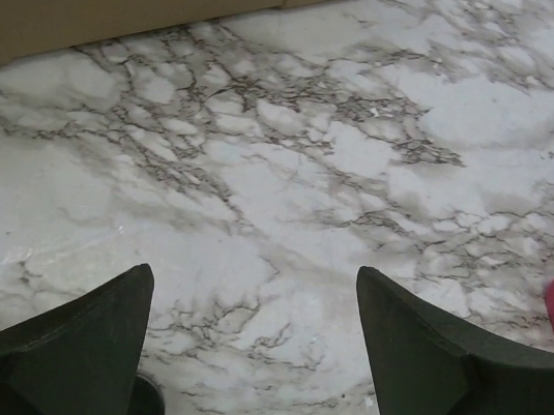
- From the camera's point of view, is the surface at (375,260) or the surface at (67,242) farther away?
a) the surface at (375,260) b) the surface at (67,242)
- a
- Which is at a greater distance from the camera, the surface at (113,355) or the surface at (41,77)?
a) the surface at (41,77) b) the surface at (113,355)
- a
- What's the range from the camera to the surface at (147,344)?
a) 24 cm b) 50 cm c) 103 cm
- a
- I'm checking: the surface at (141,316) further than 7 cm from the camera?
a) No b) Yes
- b
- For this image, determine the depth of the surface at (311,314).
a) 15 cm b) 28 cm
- b
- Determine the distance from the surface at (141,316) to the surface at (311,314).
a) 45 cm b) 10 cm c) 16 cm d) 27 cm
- c
